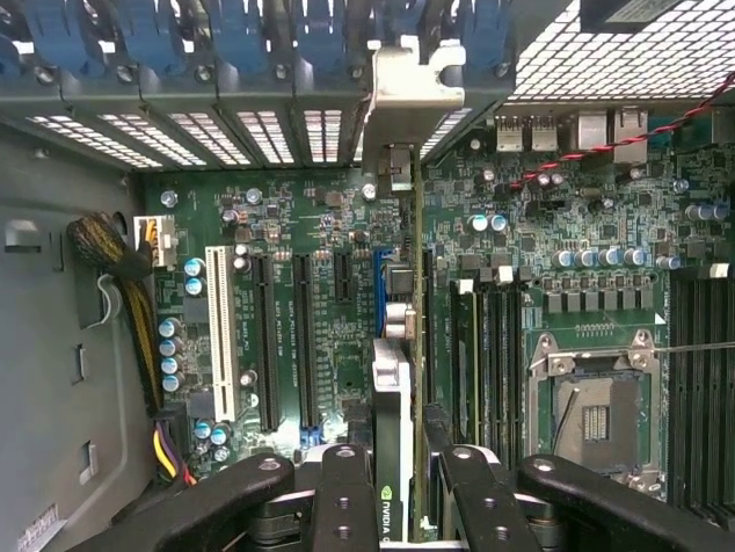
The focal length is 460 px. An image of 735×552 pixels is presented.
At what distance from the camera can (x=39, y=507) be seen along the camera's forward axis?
0.484 feet

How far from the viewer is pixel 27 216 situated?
0.147 metres

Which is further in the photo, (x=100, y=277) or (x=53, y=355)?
(x=100, y=277)

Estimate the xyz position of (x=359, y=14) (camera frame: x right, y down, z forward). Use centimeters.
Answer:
(-0.2, -6.7, 11.7)

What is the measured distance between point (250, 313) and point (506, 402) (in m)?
0.143

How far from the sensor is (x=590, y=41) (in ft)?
0.471

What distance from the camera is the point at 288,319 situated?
235 mm

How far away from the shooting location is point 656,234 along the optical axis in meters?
0.248

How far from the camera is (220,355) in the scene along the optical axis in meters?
0.220

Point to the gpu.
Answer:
[391, 380]

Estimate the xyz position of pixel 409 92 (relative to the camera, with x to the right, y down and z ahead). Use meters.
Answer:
(0.011, -0.048, 0.119)

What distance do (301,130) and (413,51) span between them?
5.5 centimetres

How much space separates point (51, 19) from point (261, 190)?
0.426 ft

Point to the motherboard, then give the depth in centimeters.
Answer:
(288, 217), 23.3 centimeters

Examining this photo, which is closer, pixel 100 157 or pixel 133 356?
pixel 100 157

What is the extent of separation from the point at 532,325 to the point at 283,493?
0.184 metres

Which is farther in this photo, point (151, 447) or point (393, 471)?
point (151, 447)

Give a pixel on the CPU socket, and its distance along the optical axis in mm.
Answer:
[596, 419], 250 mm

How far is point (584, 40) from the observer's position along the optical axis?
0.466ft

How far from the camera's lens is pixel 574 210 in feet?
0.802
